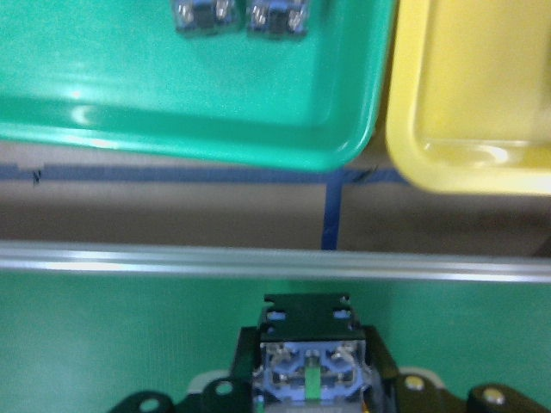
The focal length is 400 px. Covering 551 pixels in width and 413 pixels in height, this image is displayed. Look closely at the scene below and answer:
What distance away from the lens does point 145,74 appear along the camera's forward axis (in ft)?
0.733

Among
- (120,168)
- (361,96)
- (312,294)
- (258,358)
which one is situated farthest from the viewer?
(120,168)

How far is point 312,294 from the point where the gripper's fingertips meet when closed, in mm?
22

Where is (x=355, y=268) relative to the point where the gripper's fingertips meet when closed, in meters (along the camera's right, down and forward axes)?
(0.026, -0.028, 0.033)

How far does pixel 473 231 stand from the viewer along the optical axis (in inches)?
10.24

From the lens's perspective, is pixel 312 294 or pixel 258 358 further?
pixel 312 294

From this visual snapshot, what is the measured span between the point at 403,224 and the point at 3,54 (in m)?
0.252

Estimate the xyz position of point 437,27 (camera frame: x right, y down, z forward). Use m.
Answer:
(0.089, -0.100, 0.222)

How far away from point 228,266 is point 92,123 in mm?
108

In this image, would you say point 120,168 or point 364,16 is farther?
point 120,168

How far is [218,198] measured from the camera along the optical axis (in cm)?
24.7

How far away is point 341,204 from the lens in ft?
0.823

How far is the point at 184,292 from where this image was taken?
0.617 feet

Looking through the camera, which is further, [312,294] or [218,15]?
[218,15]

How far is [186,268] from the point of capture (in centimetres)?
18.5

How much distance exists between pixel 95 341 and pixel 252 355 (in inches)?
3.97

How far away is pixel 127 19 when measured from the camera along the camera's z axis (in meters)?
0.216

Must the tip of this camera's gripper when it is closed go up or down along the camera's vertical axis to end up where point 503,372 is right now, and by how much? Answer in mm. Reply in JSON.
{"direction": "down", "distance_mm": 29}

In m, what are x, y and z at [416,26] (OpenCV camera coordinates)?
(0.068, -0.088, 0.195)

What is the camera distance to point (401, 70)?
0.202 metres

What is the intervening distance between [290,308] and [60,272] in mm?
109

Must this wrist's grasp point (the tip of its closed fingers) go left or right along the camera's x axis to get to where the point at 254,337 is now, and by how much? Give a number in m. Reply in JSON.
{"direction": "left", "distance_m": 0.020}

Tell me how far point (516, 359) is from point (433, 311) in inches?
2.17

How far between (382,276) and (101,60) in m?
0.189

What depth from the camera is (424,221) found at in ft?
0.842

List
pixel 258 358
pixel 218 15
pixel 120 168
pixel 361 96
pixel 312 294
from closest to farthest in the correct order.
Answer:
pixel 258 358 < pixel 312 294 < pixel 218 15 < pixel 361 96 < pixel 120 168

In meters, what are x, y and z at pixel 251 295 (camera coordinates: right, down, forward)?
(-0.012, 0.042, 0.190)
